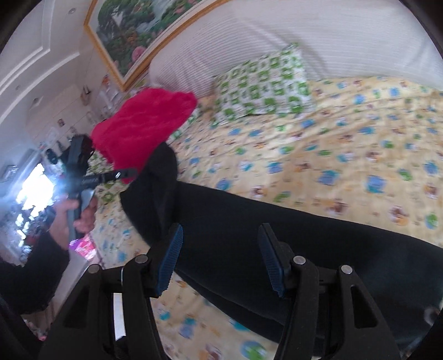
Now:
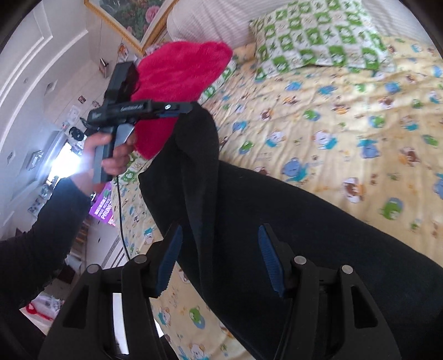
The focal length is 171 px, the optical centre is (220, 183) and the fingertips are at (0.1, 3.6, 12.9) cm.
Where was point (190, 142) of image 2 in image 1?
[160, 169]
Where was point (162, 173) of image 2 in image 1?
[139, 191]
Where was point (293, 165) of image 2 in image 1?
[222, 182]
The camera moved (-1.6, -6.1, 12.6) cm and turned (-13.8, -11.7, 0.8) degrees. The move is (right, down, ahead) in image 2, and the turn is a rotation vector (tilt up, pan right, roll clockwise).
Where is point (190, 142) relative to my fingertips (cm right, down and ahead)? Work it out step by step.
In image 1: (160, 169)
Lens distortion: small
Without the rotation = (160, 169) rotated by (13.8, 11.7, -0.8) degrees = (195, 128)
Shift in y = 128 - 142 = -14 px
Pixels from centre = 128 - 183 = -55 px
Depth = (focal length × move down - pixels from centre × move ahead) / shift = (171 × (-6.1) - (-55) × 12.6) / (-14) = (-1043.1 - (-693)) / (-14) = -350.1 / (-14) = 25.0 cm
Right of the camera ≈ -4.5 cm
Down from the camera ≈ -6.0 cm
Offset = (right, down, depth) - fingertips = (-4.5, -6.0, 25.0) - (0.1, 3.6, 12.9) = (-4.6, -9.6, 12.1) cm
Would closing now pinch that exact spot? no
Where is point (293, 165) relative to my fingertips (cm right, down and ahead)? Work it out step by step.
In image 1: (222, 182)
Lens distortion: too large to triangulate
Depth ≈ 19.6 cm
Right of the camera ≈ 9.0 cm
Down from the camera ≈ -2.2 cm
Offset = (right, down, depth) - fingertips = (9.0, -2.2, 19.6) - (0.1, 3.6, 12.9) = (8.9, -5.8, 6.7) cm
Would closing now pinch that exact spot? no
